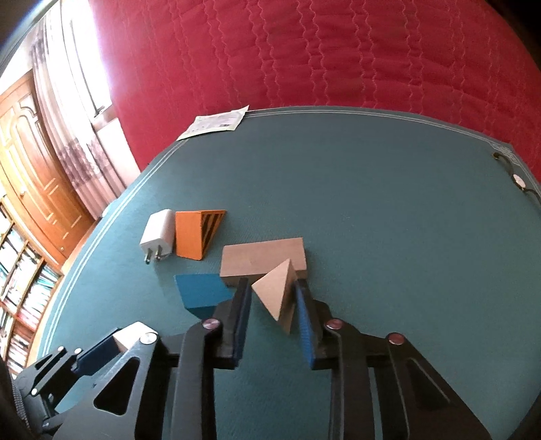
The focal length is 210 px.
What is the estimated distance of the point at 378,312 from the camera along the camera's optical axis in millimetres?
114

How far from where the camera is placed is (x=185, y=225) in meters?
0.17

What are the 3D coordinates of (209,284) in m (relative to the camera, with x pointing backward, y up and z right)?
(-0.141, -0.038, -0.044)

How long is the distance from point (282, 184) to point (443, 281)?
0.17 meters

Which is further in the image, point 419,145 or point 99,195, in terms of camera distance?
point 99,195

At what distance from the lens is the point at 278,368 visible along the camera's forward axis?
10.5 centimetres

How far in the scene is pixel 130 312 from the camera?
5.76 inches

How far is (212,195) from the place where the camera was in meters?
0.22

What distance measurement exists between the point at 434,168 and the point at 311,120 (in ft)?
0.69

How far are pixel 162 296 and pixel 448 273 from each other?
22.8cm

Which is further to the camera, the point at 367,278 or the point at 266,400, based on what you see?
the point at 367,278

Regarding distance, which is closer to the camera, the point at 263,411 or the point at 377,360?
the point at 377,360

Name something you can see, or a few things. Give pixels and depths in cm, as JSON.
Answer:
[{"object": "brown block", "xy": [262, 260], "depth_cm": 14.1}, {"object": "wooden wedge", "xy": [276, 294], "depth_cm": 10.8}]

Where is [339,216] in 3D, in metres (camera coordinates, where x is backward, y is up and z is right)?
(-0.170, 0.012, 0.057)

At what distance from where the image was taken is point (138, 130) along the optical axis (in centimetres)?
55.6

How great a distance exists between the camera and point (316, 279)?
0.14 m

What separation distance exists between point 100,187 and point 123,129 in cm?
119.9

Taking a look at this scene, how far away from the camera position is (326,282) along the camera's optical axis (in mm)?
136
